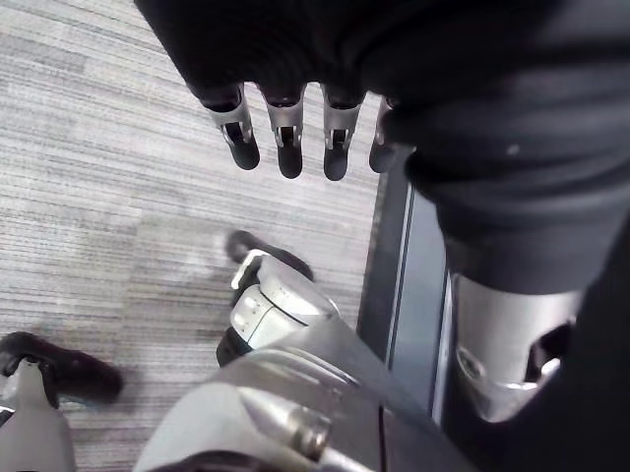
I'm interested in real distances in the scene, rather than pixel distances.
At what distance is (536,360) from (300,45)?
0.10 metres

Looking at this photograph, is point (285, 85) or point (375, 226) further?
point (375, 226)

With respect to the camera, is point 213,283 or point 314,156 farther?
point 314,156

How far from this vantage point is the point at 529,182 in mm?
57

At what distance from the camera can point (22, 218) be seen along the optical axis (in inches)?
17.21

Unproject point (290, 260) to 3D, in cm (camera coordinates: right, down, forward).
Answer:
(-6.1, 2.9, 56.3)

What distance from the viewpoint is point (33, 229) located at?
442 mm

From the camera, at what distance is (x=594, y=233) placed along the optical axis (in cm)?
6.1

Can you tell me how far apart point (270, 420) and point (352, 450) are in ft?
0.11

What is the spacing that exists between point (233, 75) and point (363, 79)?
45 mm

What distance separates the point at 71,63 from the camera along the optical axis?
45.8 cm

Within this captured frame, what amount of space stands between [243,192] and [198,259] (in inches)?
5.53

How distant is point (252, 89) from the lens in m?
0.55

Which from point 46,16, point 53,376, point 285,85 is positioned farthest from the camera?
point 46,16

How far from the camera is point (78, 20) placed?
1.513ft

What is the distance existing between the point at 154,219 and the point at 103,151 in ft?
0.41

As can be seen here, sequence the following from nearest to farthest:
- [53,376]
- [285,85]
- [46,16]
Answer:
[285,85], [53,376], [46,16]

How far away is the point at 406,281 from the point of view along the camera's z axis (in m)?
0.50

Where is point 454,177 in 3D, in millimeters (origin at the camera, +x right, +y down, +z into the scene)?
(29, -15, 66)

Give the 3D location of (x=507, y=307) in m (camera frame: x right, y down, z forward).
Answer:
(0.047, 0.016, 0.076)

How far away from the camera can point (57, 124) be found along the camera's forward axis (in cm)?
45.2

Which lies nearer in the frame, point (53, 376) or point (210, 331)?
point (53, 376)

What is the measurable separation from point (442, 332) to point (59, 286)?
615 millimetres
